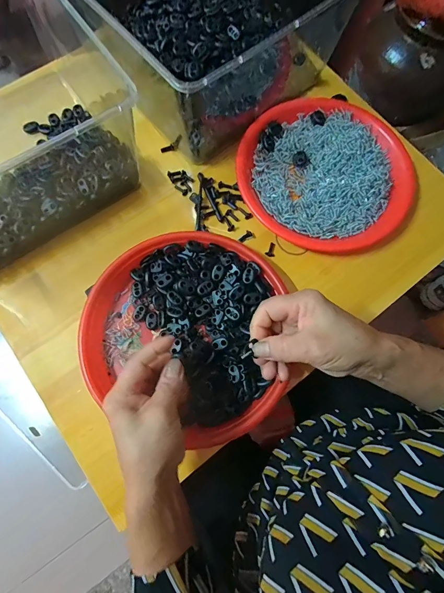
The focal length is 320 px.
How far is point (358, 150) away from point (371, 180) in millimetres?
52

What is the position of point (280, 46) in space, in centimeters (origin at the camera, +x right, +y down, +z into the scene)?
(8.4, -35.6, 45.6)

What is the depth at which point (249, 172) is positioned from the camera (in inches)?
16.88

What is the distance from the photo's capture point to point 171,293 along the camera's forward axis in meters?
0.38

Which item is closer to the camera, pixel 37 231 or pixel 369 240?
pixel 37 231

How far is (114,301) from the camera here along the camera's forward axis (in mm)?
396

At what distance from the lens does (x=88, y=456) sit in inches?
13.75

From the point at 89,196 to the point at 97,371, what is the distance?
8.17 inches

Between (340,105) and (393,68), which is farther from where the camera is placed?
(393,68)

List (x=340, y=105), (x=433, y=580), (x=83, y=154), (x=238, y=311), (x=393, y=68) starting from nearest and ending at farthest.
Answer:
(x=433, y=580) < (x=238, y=311) < (x=83, y=154) < (x=340, y=105) < (x=393, y=68)

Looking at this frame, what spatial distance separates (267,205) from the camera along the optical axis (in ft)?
1.37

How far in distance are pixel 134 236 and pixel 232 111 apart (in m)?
0.21

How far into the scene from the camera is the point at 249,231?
0.42m

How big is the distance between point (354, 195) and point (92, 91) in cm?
40.2

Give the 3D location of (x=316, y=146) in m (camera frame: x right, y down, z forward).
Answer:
(0.129, -0.205, 0.437)

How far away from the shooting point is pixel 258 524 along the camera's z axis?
13.57 inches

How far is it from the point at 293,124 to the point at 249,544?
52.5 centimetres

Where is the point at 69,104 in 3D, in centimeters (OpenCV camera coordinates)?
(-22.1, -27.9, 46.6)

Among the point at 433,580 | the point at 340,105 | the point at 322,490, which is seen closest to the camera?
the point at 433,580

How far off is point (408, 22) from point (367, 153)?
0.59m

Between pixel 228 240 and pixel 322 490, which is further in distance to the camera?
pixel 228 240

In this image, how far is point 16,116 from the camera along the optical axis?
46.6 cm

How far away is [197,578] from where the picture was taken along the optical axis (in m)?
0.27
